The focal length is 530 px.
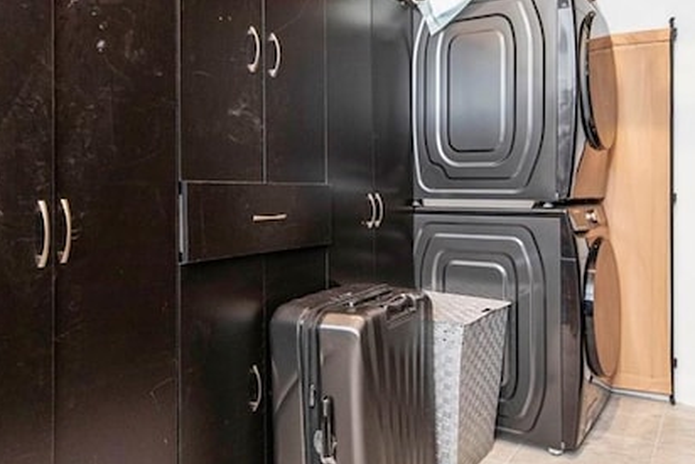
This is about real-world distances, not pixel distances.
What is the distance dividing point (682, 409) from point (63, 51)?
3.26 metres

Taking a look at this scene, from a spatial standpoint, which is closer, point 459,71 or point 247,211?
point 247,211

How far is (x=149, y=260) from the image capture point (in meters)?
1.45

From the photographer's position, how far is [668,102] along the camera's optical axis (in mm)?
2814

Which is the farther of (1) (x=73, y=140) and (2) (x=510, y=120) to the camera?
(2) (x=510, y=120)

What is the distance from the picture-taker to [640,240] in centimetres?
294

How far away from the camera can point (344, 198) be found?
7.16ft

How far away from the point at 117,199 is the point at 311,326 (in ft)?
2.18

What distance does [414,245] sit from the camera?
2700mm

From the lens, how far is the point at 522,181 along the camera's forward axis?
236 cm

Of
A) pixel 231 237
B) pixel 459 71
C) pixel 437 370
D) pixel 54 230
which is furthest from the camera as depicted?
pixel 459 71

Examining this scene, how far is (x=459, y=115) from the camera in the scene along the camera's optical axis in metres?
2.54

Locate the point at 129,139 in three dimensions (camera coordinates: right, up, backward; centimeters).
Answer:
(-55, 24, -139)

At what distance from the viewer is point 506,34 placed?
2.35 metres

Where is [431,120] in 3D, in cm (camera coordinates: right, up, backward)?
(43, 57, -263)

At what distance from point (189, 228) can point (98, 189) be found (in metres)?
0.27

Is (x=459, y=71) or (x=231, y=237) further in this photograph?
(x=459, y=71)

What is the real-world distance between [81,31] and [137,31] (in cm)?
15

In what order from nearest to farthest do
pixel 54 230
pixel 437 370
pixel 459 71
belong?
pixel 54 230, pixel 437 370, pixel 459 71

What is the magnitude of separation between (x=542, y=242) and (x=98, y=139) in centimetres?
178

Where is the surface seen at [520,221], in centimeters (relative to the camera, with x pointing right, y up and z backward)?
(80, 5, -235)

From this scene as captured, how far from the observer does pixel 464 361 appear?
207cm

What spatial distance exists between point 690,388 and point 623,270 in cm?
74
